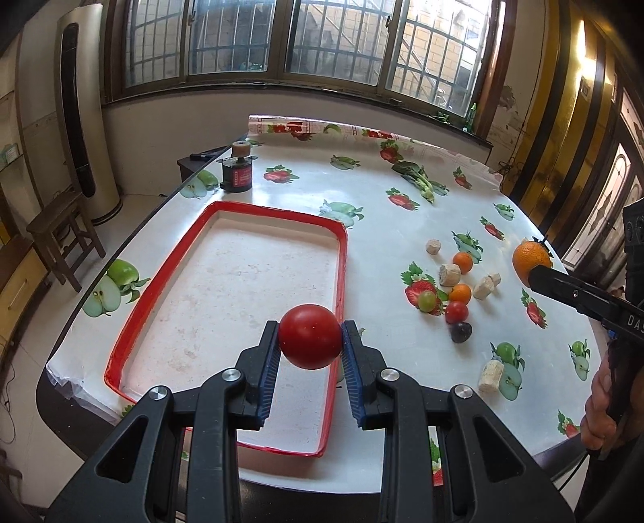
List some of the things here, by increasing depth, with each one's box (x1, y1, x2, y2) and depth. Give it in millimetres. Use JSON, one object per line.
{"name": "white mushroom piece", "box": [478, 359, 504, 393], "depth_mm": 208}
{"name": "dark purple grape", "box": [449, 322, 473, 344], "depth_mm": 253}
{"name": "small red tomato", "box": [444, 301, 469, 324], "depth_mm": 269}
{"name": "green grape", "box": [418, 290, 438, 313], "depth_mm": 283}
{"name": "white mushroom piece", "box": [472, 276, 495, 300], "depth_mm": 303}
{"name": "red rimmed white tray", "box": [104, 201, 347, 456], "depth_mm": 304}
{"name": "white mushroom piece", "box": [438, 264, 461, 287], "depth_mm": 312}
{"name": "white mushroom piece", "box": [425, 239, 441, 255], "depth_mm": 368}

